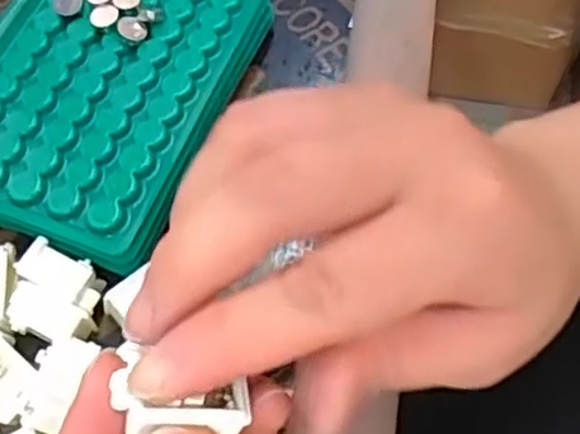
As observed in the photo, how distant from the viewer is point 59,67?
28.7 cm

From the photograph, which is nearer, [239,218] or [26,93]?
[239,218]

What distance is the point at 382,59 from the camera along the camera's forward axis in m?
0.304

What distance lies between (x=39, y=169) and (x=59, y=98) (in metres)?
0.031

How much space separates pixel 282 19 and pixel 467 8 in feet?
2.383

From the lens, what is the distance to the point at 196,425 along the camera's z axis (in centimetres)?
16.5

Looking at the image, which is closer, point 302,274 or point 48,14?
point 302,274

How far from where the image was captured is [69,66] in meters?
0.287

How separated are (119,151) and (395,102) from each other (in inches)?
4.72

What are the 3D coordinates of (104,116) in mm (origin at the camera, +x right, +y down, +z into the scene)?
(-69, -37, 276)

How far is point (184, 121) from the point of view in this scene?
0.278 metres

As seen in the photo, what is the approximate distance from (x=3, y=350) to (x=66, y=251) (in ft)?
0.121

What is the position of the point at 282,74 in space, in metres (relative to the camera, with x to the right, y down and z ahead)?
(-0.003, -0.059, 0.309)

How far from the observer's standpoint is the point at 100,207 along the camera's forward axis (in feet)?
0.852

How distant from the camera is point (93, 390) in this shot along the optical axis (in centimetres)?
16.4

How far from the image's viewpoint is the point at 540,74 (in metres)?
1.052

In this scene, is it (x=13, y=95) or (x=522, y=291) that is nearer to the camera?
(x=522, y=291)

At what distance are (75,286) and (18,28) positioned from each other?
11.2 centimetres

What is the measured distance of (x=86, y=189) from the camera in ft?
0.863

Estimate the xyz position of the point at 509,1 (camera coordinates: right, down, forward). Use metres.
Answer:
(0.283, -0.278, 0.962)

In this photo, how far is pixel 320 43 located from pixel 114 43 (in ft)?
0.280
